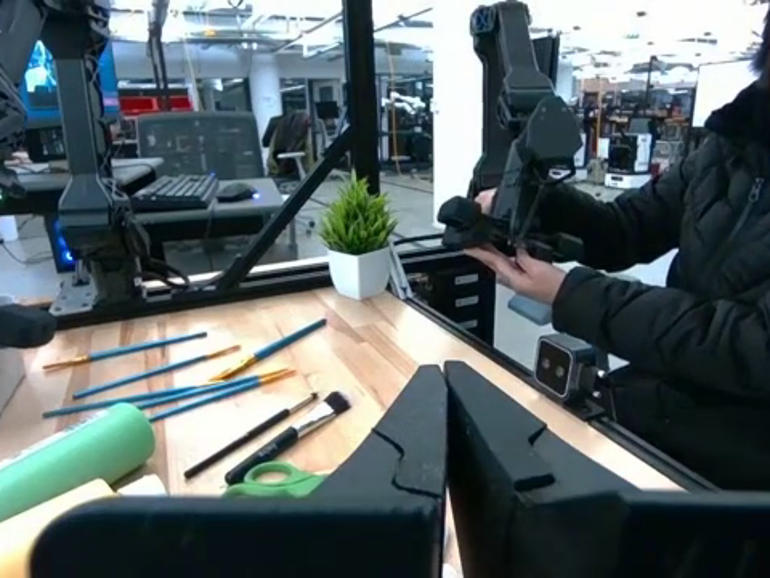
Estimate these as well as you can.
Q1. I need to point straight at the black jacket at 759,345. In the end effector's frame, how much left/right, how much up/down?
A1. Move 298 millimeters to the right and 133 millimeters down.

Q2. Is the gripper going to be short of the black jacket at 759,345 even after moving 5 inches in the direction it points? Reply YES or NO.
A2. YES

